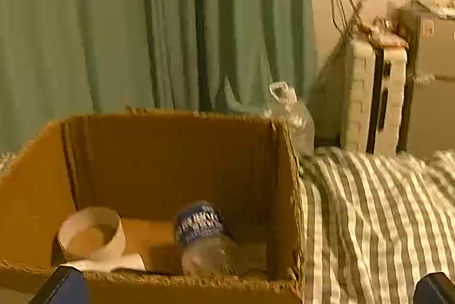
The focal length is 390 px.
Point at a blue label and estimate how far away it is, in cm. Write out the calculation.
Position in the image: (197, 221)
Edges: (174, 230), (220, 215)
Span in pixels = √((220 - 174)² + (230 - 215)²) = 48 px
Real span ≈ 5.1 cm
Distance = focal length × real span / span in pixels = 390 × 5.1 / 48 = 41.4 cm
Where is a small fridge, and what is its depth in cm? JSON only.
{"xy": [445, 48], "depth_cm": 171.0}
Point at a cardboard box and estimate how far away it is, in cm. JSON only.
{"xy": [144, 163], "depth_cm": 45.3}
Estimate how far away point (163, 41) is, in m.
2.25
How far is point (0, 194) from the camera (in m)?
0.31
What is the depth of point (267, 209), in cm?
47.5
